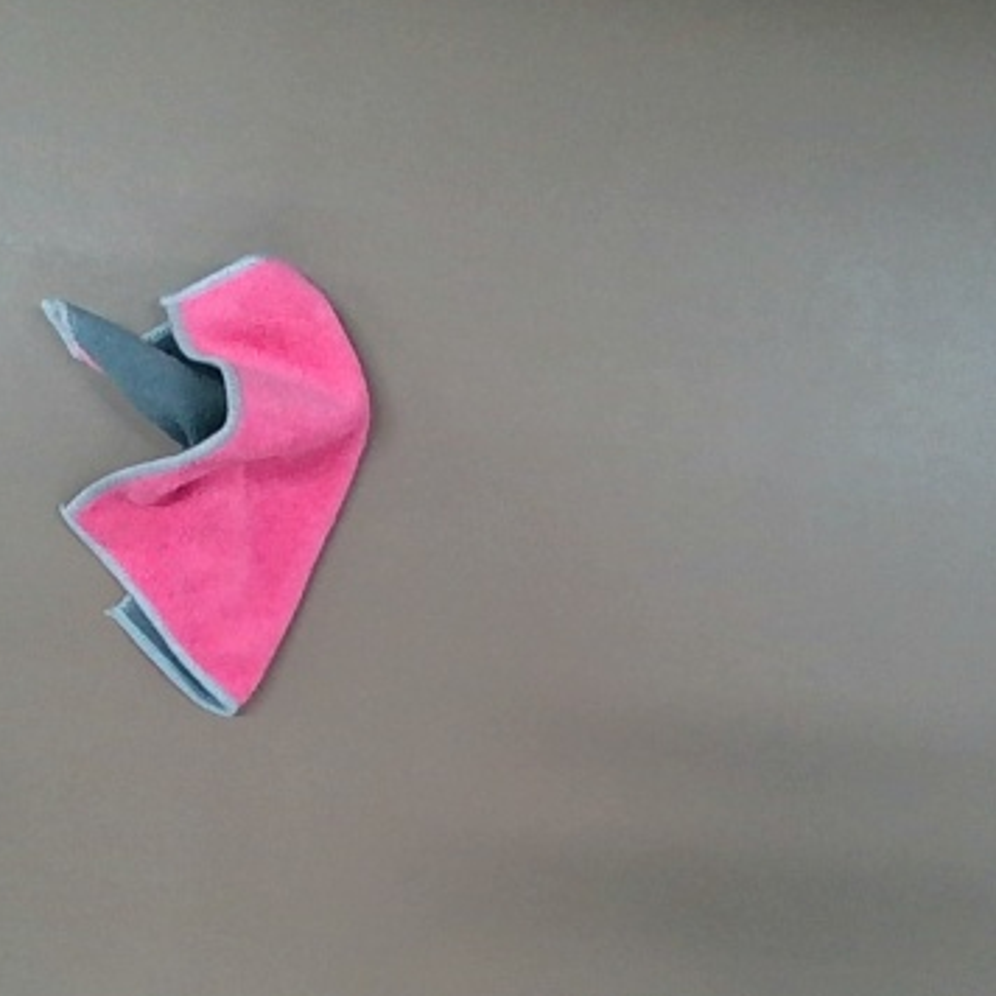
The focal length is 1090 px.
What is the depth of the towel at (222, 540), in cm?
54.2
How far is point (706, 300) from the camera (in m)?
0.53
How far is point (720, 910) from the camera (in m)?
0.59
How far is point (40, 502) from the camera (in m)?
0.55
